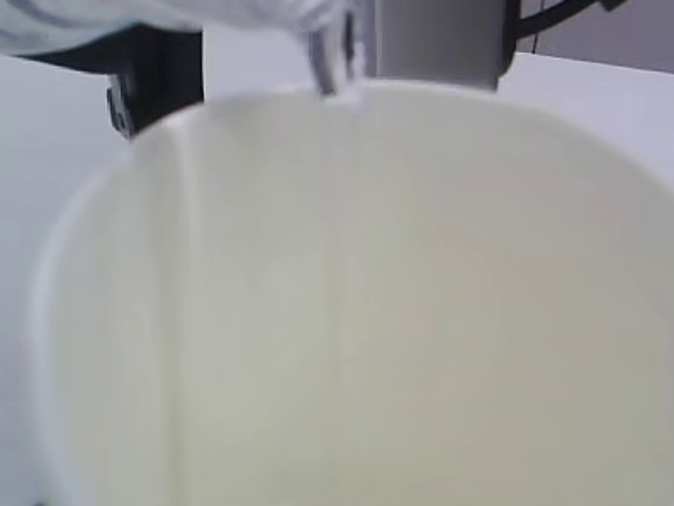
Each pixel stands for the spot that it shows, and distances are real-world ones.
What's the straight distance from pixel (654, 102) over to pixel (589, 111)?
4.1 cm

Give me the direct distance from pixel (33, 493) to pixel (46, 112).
23.5 cm

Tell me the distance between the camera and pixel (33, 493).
21.9 cm

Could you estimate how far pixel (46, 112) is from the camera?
40.6 cm

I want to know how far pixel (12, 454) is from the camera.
22.9 cm

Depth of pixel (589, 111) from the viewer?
44.0 cm

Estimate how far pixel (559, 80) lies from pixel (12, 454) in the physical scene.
35.8 cm

